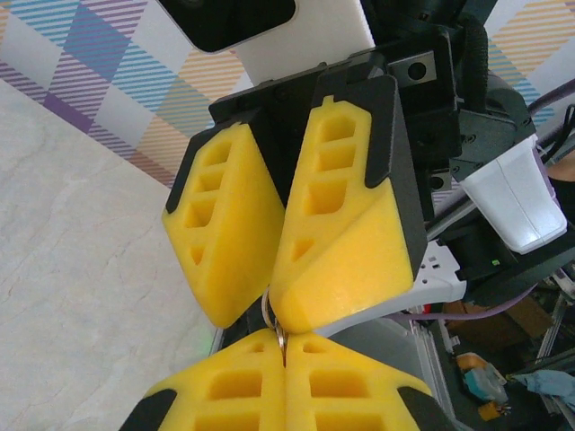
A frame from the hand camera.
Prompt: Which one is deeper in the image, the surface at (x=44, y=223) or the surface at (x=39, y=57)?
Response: surface at (x=39, y=57)

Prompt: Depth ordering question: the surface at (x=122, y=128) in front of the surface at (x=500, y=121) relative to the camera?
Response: no

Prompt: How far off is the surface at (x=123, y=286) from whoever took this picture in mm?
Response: 471

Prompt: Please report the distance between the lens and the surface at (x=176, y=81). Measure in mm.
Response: 604

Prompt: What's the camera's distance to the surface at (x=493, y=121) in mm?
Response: 202

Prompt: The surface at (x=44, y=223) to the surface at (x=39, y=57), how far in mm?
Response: 336

